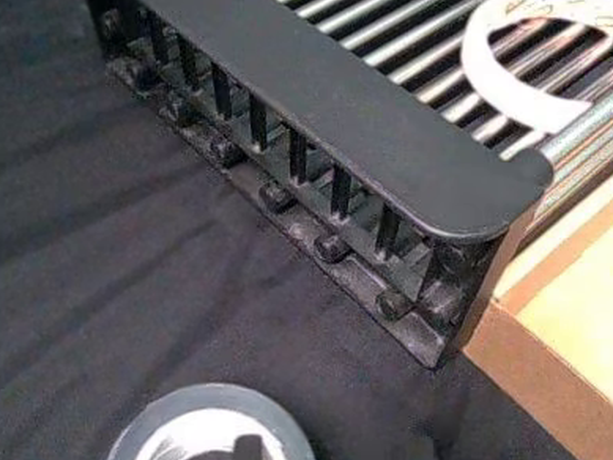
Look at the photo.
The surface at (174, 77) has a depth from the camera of 269 mm.
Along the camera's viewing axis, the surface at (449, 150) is 151 mm out.
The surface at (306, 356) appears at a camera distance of 212 mm.
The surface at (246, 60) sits 171 mm from the camera.
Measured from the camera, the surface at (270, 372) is 208 mm away.
